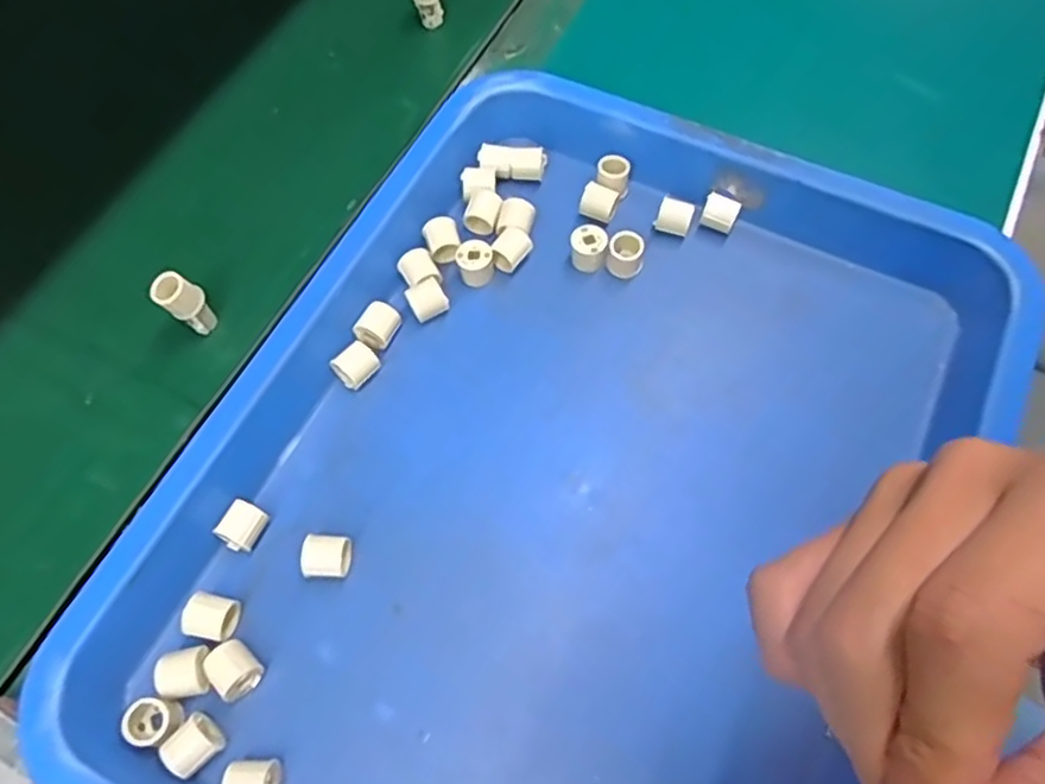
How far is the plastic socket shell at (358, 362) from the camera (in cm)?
40.3
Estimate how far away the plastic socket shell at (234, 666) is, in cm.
33.9
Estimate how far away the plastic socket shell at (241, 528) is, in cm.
36.6
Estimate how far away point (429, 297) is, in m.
0.410
